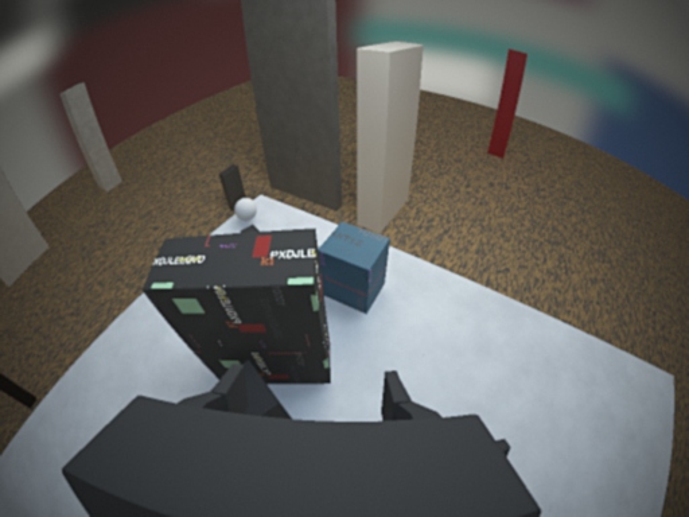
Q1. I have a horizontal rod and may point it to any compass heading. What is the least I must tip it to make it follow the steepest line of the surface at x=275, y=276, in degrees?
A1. 0

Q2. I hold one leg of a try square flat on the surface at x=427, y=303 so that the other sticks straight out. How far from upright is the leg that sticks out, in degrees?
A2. 0

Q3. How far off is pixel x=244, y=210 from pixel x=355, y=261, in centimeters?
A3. 25.6

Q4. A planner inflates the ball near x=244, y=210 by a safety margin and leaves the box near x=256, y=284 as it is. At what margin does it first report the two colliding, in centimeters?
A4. 22.6

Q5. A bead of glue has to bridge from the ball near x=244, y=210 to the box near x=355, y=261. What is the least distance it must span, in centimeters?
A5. 18.7

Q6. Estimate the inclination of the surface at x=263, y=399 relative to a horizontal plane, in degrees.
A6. 0

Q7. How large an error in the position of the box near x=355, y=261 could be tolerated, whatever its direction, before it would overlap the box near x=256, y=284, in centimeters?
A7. 5.6

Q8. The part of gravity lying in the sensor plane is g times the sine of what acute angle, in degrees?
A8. 43

